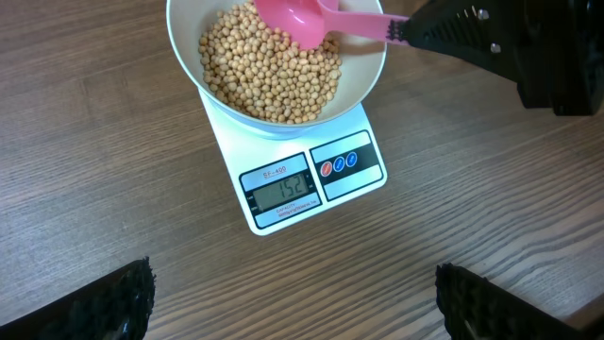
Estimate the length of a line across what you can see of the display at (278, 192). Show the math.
Actual size ~ 5.1 cm
Opposite edges: (256, 202), (305, 182)
Size in the image = sqrt((305 - 256)**2 + (202 - 182)**2) = 53 px
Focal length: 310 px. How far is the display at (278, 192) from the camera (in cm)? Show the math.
Distance from the camera = focal length * actual size / size in the image = 310 * 5.1 / 53 = 29.8 cm
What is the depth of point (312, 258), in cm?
30.8
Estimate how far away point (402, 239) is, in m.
0.331
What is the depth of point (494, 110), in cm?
38.6
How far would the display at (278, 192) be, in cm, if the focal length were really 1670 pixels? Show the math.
Distance from the camera = focal length * actual size / size in the image = 1670 * 5.1 / 53 = 160.7 cm
